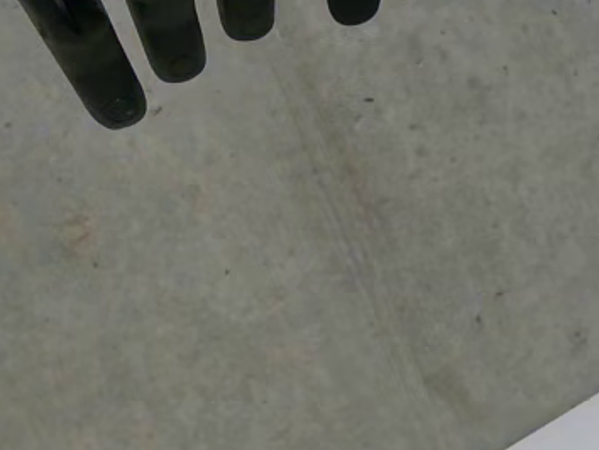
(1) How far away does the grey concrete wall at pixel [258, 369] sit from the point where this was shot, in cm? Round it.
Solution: The grey concrete wall at pixel [258, 369] sits about 68 cm away.
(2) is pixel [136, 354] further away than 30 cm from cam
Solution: Yes
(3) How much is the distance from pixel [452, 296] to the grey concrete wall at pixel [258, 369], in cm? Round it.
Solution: Close to 23 cm.
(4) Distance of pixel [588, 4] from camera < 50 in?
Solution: Yes
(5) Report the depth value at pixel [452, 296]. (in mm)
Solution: 733 mm.
